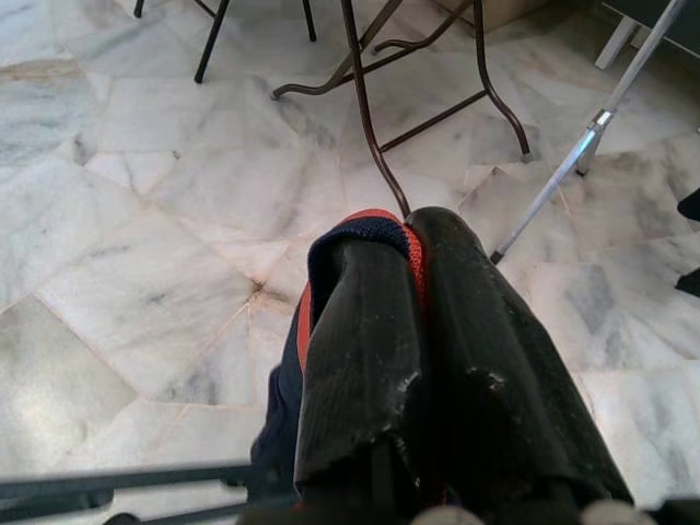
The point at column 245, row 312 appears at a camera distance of 882 mm.
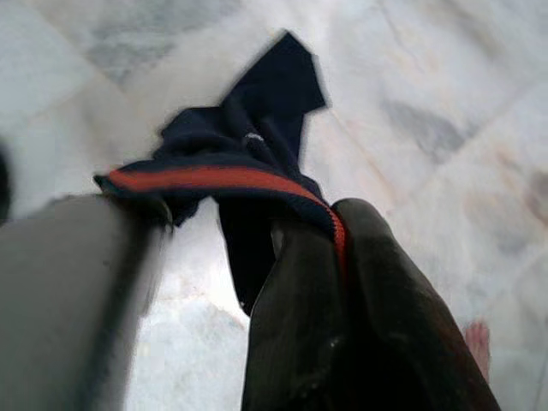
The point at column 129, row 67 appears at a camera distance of 523 mm.
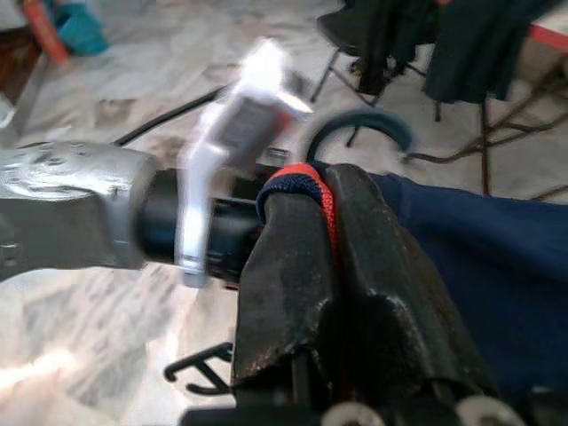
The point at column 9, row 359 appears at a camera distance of 921 mm.
